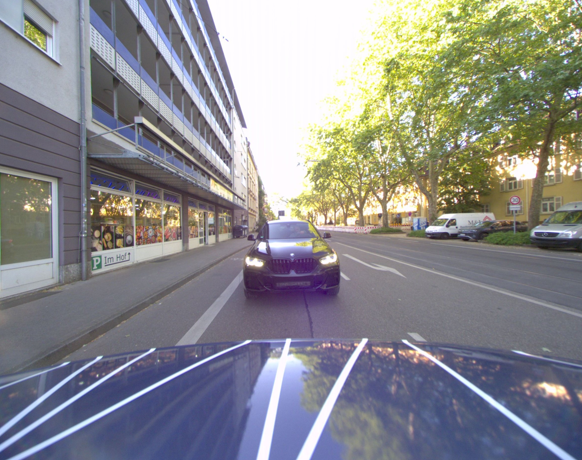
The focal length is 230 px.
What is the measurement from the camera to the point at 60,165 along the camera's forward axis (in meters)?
5.11

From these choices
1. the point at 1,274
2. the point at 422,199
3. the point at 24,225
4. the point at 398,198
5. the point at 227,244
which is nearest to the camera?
the point at 1,274

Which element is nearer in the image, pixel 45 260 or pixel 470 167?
pixel 45 260

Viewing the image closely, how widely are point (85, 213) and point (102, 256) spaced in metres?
1.41

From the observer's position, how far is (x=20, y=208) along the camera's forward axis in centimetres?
444

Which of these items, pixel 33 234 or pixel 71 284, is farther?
pixel 71 284

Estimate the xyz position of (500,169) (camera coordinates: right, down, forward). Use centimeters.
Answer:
(2643, -766, 2864)

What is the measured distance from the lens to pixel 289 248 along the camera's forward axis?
492 centimetres

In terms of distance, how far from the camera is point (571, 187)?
2177 cm

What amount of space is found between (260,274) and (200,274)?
4183 mm

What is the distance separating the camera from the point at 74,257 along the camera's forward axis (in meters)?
5.43

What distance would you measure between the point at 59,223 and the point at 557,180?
36.9 m

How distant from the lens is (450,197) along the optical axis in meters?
32.8

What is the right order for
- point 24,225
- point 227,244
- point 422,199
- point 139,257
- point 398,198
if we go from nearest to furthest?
point 24,225 → point 139,257 → point 227,244 → point 422,199 → point 398,198

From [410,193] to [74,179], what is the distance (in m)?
52.0

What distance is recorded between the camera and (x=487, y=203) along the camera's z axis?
3058 centimetres

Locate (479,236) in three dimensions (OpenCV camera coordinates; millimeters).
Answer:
(14242, 452, 17244)

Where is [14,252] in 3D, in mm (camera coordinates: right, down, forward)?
(-5377, 437, 4351)

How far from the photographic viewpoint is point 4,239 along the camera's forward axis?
416cm

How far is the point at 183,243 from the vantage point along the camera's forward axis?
38.8 feet

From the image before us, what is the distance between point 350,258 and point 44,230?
10088 mm

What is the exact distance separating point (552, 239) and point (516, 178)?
21.1m

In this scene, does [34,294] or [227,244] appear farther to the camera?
[227,244]
